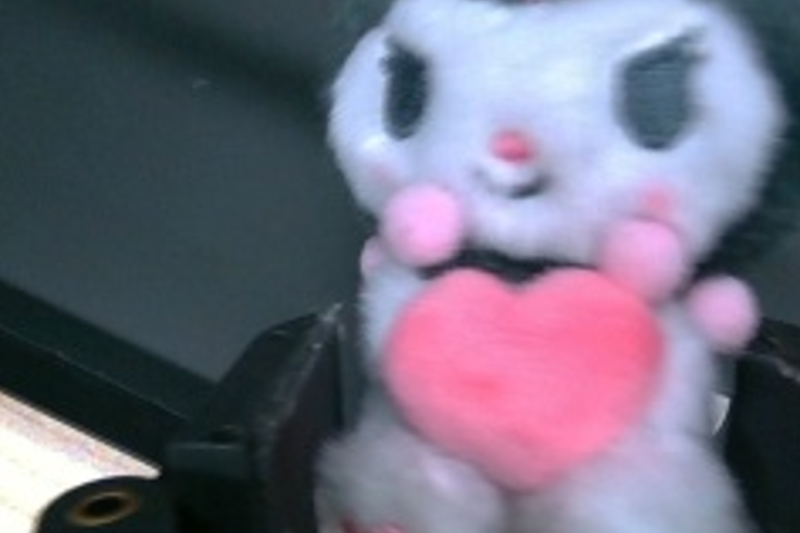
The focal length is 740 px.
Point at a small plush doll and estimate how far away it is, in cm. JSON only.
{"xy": [599, 86], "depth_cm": 8.5}
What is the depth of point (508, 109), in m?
0.087
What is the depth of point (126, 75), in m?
0.135
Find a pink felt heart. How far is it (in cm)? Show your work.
Position in the image: (521, 366)
Opposite edges: (419, 299), (627, 424)
Size in the image = √((627 - 419)² + (424 - 299)²) = 243 px
True size ≈ 2.7 cm
Depth = focal length × true size / size in the image = 740 × 2.7 / 243 = 8.2 cm
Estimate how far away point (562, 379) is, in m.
0.080
